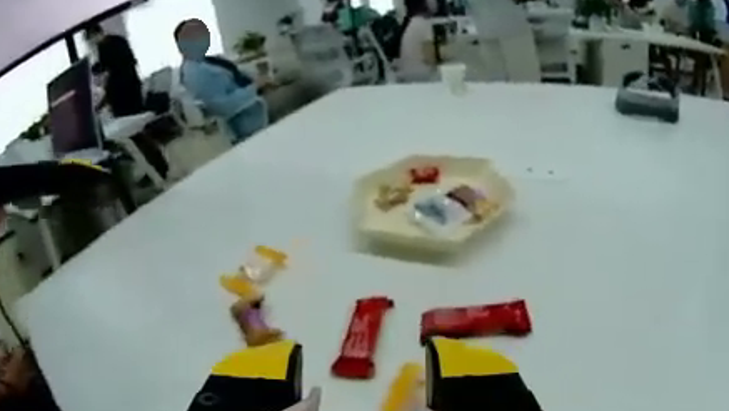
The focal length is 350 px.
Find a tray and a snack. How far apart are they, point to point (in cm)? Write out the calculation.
Tray: at (486, 177), depth ≈ 47.3 cm
Snack: at (486, 319), depth ≈ 26.7 cm
Gap in the image plane ≈ 13.7 cm
Depth gap = 47.3 - 26.7 = 20.6 cm
Straight-line distance = √(gap in the image plane² + depth gap²) = √(13.7² + 20.6²) = 24.7 cm
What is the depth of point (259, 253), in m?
0.405
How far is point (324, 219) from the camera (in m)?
0.480
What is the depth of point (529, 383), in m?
0.213
